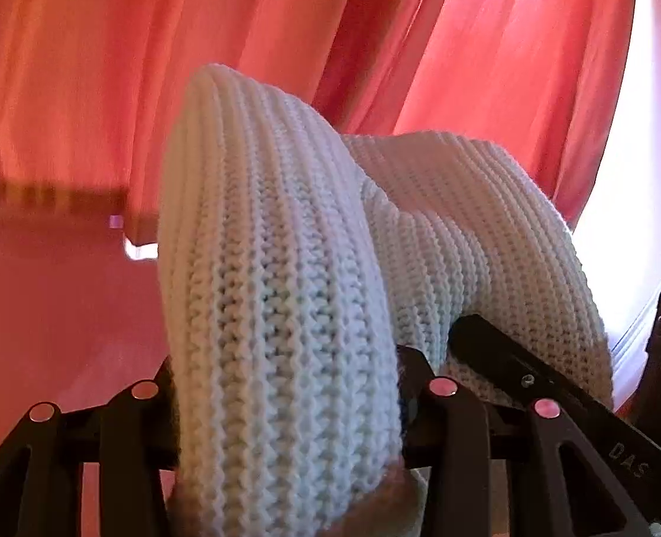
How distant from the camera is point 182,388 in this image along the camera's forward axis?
75mm

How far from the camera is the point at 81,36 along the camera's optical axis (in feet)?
1.05

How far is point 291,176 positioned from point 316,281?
0.107 ft

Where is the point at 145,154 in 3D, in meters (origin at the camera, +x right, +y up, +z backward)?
(-0.259, 0.156, -0.446)

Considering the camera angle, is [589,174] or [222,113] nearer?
[222,113]

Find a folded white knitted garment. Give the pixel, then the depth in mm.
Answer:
[282, 313], 79 mm

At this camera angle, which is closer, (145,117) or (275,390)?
(275,390)

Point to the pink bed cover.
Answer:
(15, 308)

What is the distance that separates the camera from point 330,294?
84 millimetres

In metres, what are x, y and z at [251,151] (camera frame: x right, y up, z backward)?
(-0.023, 0.034, -0.100)

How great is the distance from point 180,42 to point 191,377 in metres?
0.46

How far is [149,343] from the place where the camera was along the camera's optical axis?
0.42 m

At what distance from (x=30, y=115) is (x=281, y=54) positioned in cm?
38.1

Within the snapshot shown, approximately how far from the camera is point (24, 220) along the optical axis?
0.44 meters

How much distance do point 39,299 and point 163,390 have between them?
449mm

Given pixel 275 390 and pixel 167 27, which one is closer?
pixel 275 390

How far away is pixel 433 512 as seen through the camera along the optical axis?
0.169 feet

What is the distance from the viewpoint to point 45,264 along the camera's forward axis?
415 millimetres

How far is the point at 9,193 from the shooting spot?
0.41 metres
